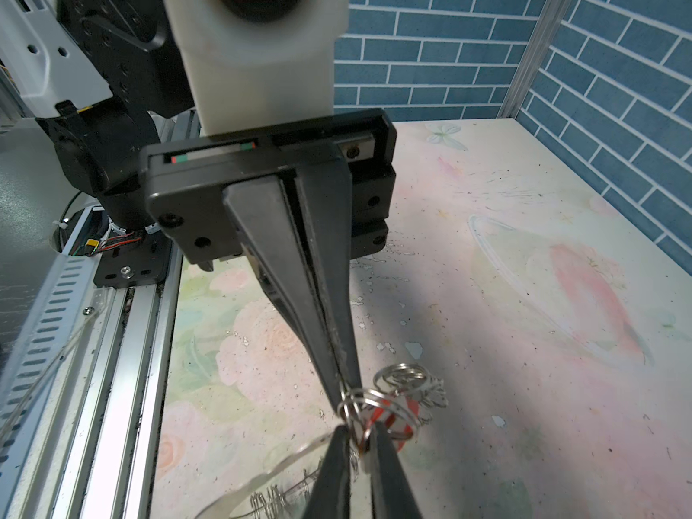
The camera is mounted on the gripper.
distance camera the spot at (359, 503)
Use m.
Approx. 0.228 m
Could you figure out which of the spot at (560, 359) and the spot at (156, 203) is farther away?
The spot at (560, 359)
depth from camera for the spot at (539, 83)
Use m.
Approx. 0.661 m
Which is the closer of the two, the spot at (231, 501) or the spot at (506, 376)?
The spot at (231, 501)
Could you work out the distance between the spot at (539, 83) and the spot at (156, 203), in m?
Approx. 0.829 m
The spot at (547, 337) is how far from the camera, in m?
Approx. 0.337 m
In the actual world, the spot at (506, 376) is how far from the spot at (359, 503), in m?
Approx. 0.191 m
